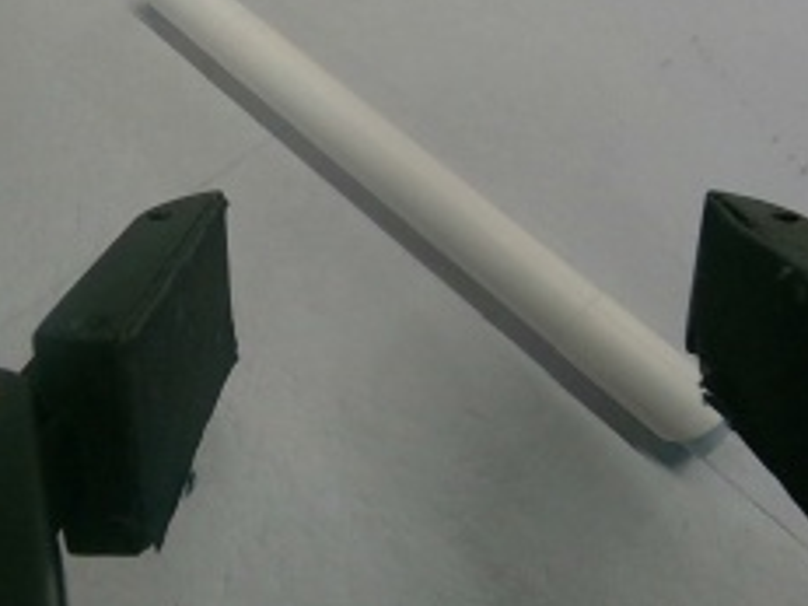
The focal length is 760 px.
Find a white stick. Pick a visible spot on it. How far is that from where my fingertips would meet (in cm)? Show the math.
Where the fingertips would meet: at (454, 246), depth ≈ 11.2 cm
White stick: at (407, 194), depth ≈ 14.2 cm
Forward = object depth - fingertip depth = 14.2 - 11.2 = 3.0 cm
Right of the fingertips ≈ -0.6 cm
Down from the fingertips ≈ -0.8 cm
Distance = √(forward² + right² + down²) = √(3.0² + (-0.6)² + (-0.8)²) = 3.2 cm
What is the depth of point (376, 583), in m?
0.111
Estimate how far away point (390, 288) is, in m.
0.138
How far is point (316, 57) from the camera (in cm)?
17.0
